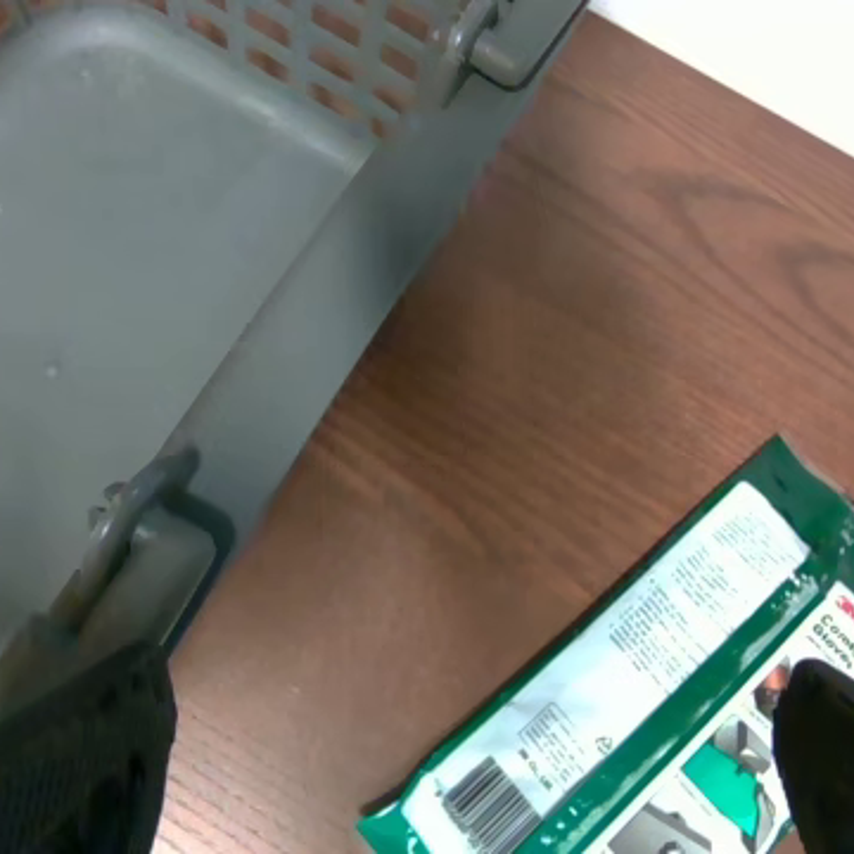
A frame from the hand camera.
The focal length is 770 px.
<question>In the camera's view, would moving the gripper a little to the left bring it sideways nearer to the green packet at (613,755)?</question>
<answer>no</answer>
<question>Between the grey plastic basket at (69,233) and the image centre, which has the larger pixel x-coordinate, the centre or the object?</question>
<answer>the centre</answer>
